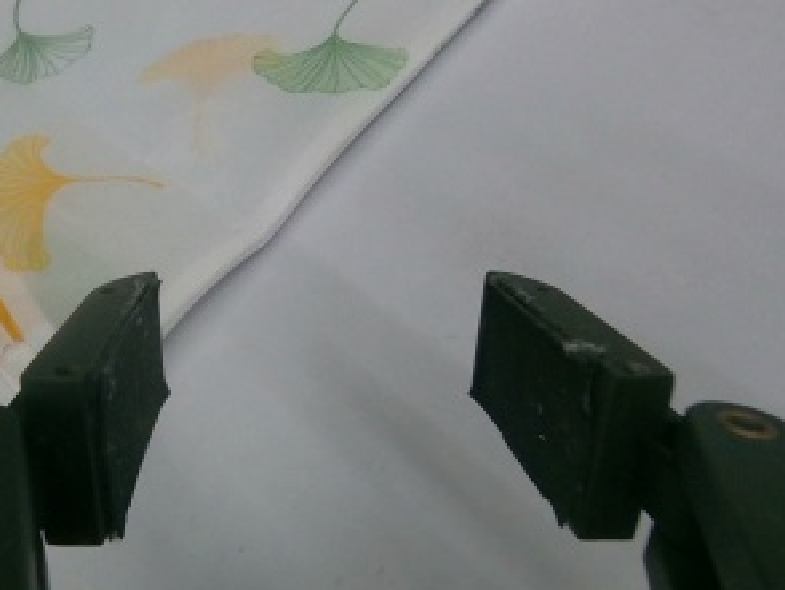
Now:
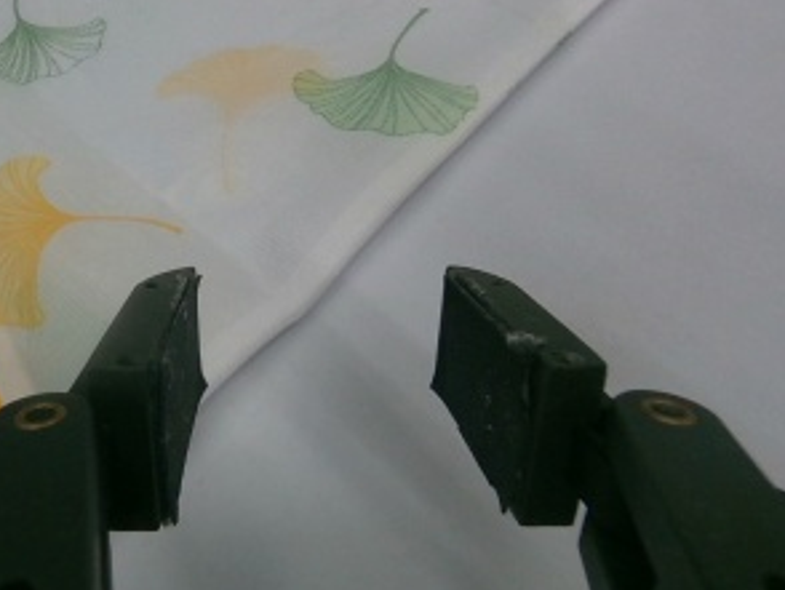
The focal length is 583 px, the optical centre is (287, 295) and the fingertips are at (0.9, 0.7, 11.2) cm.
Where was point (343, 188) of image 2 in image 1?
[295, 140]
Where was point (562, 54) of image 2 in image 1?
[479, 17]
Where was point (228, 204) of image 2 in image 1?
[200, 161]
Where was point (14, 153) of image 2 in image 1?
[19, 135]
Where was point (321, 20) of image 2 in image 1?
[275, 8]
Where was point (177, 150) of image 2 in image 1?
[156, 123]
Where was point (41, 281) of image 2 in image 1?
[46, 231]
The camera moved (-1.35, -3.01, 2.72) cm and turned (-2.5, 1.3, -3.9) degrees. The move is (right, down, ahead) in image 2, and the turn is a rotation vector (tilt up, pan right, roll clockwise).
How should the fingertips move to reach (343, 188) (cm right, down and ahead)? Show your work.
Same point in image 1: (295, 140)
Lens distortion: small
With the camera's turn undone = (295, 140) rotated by (2.5, -1.3, 3.9) degrees = (293, 113)
Shift in y = 113 - 188 = -75 px
Pixels from centre = 113 - 295 = -182 px
Depth = (focal length * move down - pixels from centre * move ahead) / shift = (583 * (-3.01) - (-182) * 2.72) / (-75) = (-1754.83 - (-495.04)) / (-75) = -1259.79 / (-75) = 16.8 cm
Right of the camera = (x - centre x) * depth / focal length = (343 - 287) * 16.8 / 583 = 1.6 cm
Down from the camera = (y - centre y) * depth / focal length = (188 - 295) * 16.8 / 583 = -3.1 cm
Offset = (right, down, depth) - fingertips = (1.6, -3.1, 16.8) - (0.9, 0.7, 11.2) = (0.7, -3.8, 5.6) cm
Between the fingers? no
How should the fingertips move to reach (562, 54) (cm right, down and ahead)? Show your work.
Same point in image 1: (479, 17)
Lens distortion: small
With the camera's turn undone = (479, 17) rotated by (2.5, -1.3, 3.9) degrees = (488, 1)
Shift in x = 488 - 562 = -74 px
Pixels from centre = 488 - 287 = 201 px
Depth = (focal length * move right - pixels from centre * move ahead) / shift = (583 * (-1.35) - 201 * 2.72) / (-74) = (-787.05 - 546.72) / (-74) = -1333.77 / (-74) = 18.0 cm
Right of the camera = (x - centre x) * depth / focal length = (562 - 287) * 18.0 / 583 = 8.5 cm
Down from the camera = (y - centre y) * depth / focal length = (54 - 295) * 18.0 / 583 = -7.4 cm
Offset = (right, down, depth) - fingertips = (8.5, -7.4, 18.0) - (0.9, 0.7, 11.2) = (7.6, -8.1, 6.8) cm
Between the fingers? no
